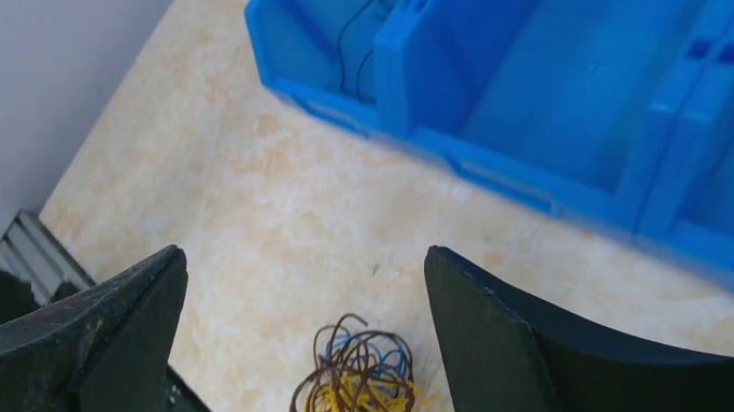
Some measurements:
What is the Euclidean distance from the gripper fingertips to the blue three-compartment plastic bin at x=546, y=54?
It's 285 millimetres.

